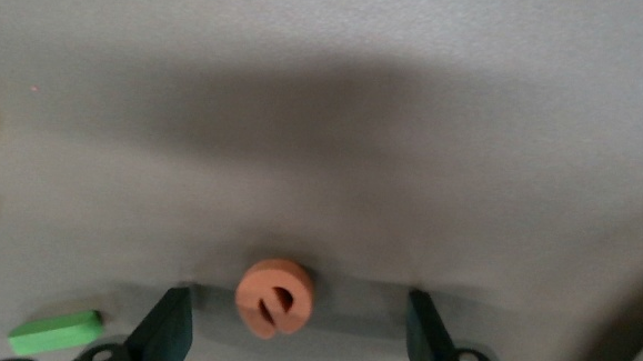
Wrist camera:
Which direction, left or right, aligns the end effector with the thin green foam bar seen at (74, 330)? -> left
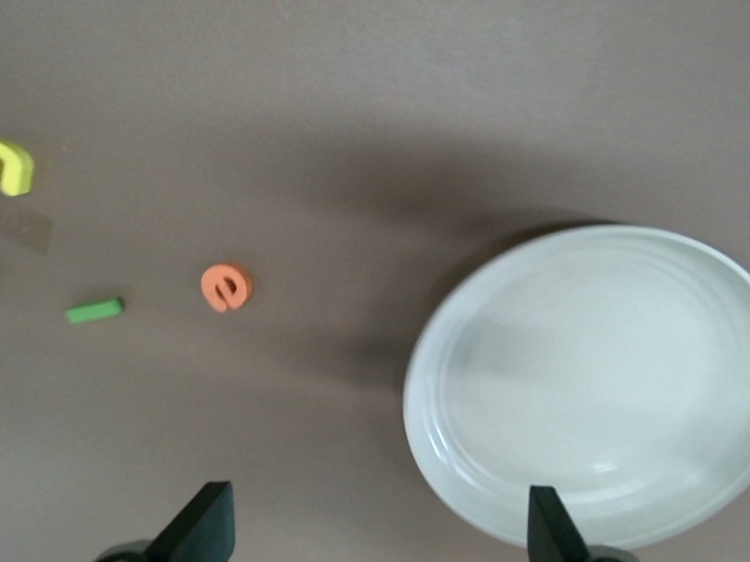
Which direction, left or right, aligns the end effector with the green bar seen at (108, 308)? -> left
